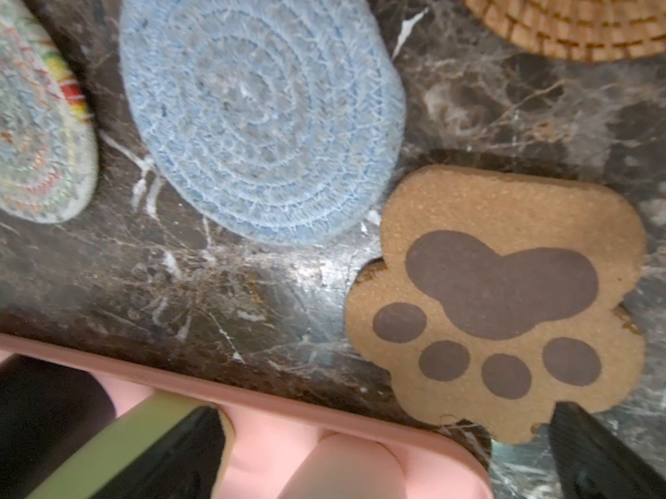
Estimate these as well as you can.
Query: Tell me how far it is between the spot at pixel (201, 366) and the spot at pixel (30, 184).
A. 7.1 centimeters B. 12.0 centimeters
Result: B.
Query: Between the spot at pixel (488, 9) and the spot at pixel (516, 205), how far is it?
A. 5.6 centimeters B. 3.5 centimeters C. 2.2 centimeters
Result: A.
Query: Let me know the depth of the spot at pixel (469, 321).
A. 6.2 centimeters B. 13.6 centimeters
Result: B.
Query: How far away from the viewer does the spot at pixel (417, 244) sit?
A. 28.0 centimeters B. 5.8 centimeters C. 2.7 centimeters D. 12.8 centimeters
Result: D.
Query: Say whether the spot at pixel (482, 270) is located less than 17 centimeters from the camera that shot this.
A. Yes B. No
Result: A.
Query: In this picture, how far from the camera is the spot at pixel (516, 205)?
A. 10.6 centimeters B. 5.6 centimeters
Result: A.
